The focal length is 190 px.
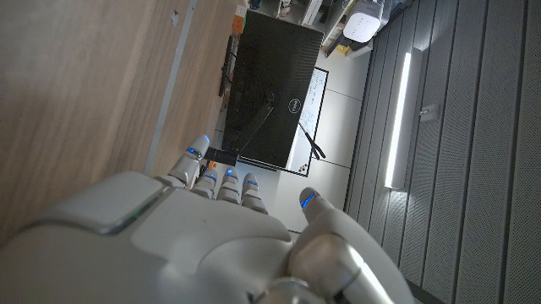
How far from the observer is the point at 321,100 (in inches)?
82.92

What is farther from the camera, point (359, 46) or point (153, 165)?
point (359, 46)

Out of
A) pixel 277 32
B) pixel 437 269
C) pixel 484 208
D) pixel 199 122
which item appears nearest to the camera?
pixel 199 122

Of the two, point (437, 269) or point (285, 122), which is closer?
point (285, 122)

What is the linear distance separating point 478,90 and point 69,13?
6.257 feet

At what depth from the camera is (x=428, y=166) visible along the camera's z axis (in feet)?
4.733

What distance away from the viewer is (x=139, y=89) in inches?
6.95

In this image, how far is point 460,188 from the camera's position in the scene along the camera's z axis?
1212 millimetres

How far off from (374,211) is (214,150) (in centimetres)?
185.2

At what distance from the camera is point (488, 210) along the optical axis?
1.062 meters

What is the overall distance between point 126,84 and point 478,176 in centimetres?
171.7

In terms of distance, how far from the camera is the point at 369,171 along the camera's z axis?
79.64 inches

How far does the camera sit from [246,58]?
2.793 ft

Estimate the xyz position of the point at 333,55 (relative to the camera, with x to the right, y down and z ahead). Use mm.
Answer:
(861, -1211, 2422)

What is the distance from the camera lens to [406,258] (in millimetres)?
1456

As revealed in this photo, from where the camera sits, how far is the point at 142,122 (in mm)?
196

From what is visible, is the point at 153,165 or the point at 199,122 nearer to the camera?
the point at 153,165

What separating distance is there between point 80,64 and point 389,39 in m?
2.862

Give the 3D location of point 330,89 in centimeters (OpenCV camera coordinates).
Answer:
(80.5, -78.5, 238.4)

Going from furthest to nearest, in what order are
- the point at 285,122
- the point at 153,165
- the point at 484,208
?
1. the point at 484,208
2. the point at 285,122
3. the point at 153,165

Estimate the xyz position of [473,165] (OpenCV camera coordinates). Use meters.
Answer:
(1.291, 0.049, 1.168)

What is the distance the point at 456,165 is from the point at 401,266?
809 millimetres

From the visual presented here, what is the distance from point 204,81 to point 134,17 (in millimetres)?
243
